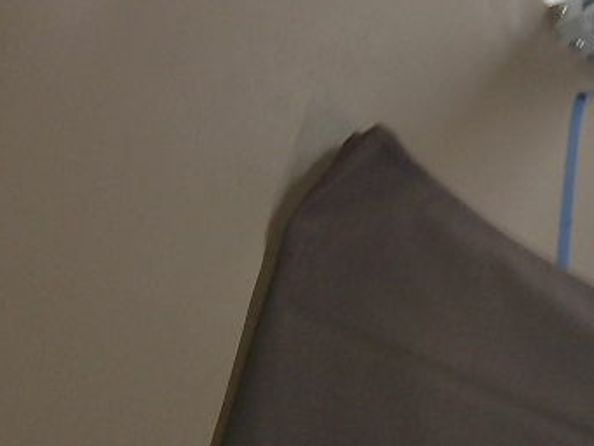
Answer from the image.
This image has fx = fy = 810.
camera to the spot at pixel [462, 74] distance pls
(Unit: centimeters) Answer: About 49 centimeters from the camera.
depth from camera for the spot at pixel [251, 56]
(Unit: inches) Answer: Around 16 inches.
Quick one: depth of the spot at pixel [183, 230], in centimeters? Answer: Depth: 36 centimeters.
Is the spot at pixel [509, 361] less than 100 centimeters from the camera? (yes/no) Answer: yes
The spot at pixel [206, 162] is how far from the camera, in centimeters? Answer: It's 38 centimeters away.
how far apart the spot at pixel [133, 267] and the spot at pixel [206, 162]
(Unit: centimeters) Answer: I get 6 centimeters.
